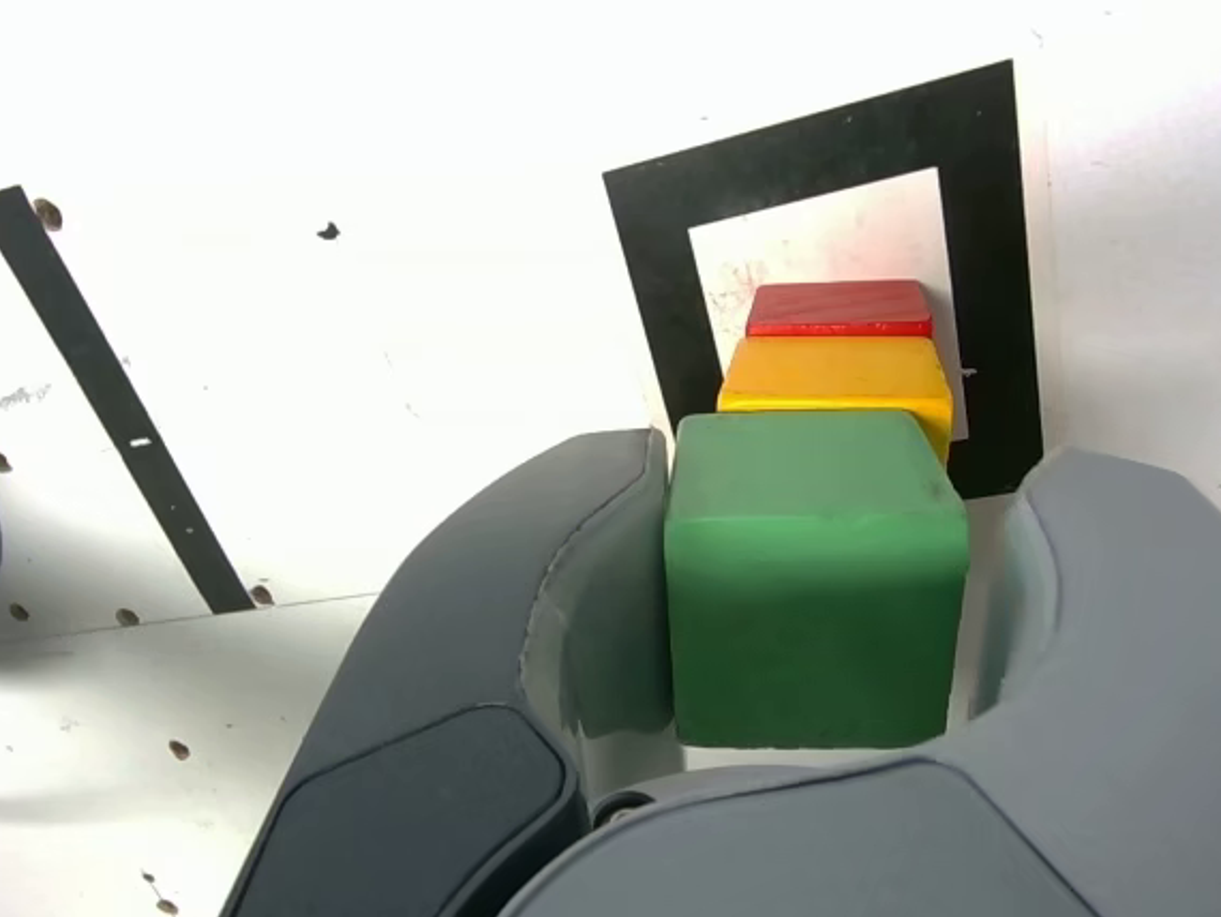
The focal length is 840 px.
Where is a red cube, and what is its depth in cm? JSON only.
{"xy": [842, 311], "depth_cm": 18.6}
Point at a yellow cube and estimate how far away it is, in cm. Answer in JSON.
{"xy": [834, 382], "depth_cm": 15.2}
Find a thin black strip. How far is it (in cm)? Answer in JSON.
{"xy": [106, 386], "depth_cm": 27.1}
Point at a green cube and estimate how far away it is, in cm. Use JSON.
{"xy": [810, 579], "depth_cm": 10.7}
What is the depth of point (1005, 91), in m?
0.187
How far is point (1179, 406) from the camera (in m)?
0.211
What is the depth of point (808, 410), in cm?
14.6
